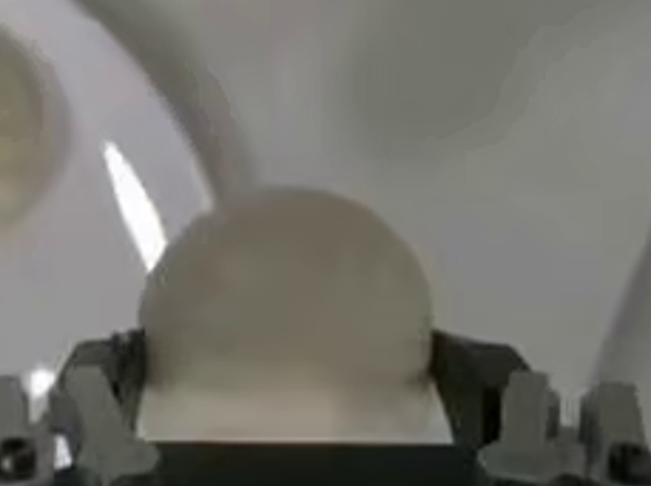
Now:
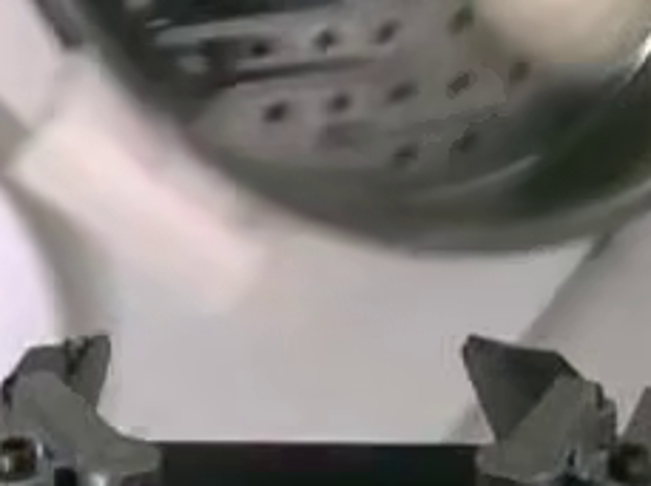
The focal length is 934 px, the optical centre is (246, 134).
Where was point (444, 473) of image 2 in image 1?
on the gripper
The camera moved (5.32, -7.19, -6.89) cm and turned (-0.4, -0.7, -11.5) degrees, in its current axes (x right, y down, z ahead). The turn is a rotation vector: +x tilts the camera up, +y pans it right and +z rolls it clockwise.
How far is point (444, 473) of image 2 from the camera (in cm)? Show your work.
In image 1: it moves with the camera, so can't triangulate
Depth by eye ≈ 15.6 cm
